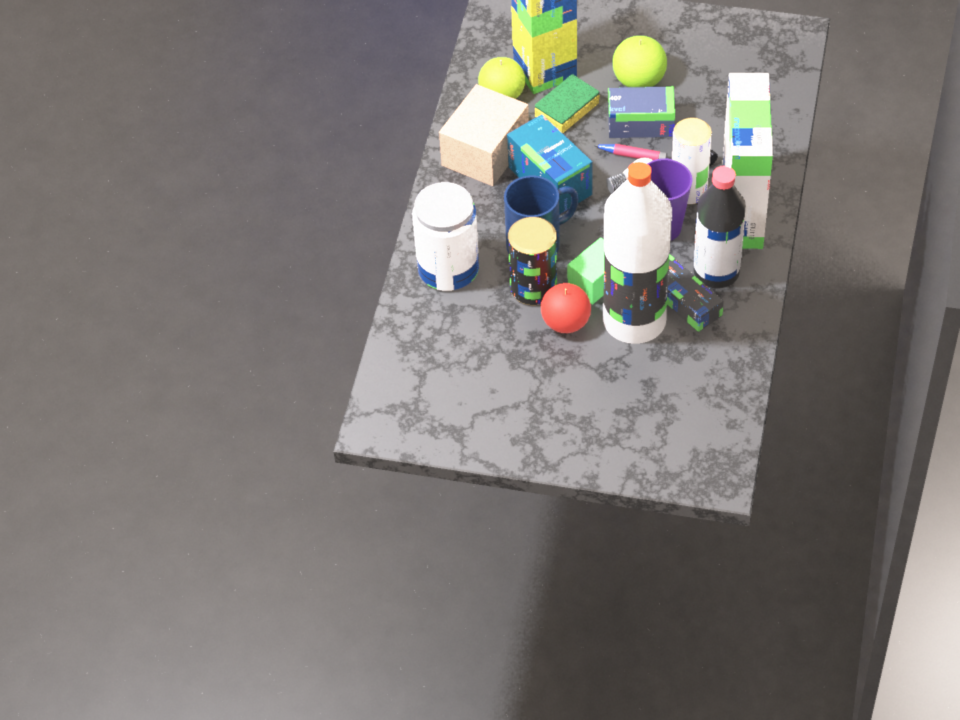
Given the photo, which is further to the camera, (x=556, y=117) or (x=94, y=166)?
(x=94, y=166)

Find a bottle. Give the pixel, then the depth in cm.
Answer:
[719, 231], 299.6 cm

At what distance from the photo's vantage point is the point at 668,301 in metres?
3.070

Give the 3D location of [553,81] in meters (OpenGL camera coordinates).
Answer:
(0.112, 0.424, -3.331)

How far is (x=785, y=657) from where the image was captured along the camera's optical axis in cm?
347.2

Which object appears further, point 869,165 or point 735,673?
point 869,165

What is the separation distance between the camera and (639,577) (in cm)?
357.0

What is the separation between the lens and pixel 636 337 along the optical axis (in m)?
3.031

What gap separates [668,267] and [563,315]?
6.37 inches

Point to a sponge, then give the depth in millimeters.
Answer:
(567, 103), 3284 millimeters

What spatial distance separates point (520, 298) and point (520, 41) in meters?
0.448

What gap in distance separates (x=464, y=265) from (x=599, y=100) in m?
0.415

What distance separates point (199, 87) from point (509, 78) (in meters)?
1.162

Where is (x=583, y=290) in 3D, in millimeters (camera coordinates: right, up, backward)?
(146, 98, -3079)

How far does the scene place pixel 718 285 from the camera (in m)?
3.090

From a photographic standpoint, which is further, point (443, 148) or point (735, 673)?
point (735, 673)

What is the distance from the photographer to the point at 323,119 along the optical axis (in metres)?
4.207

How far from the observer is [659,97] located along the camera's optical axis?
3.248 m

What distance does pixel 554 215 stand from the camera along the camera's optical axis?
120.83 inches
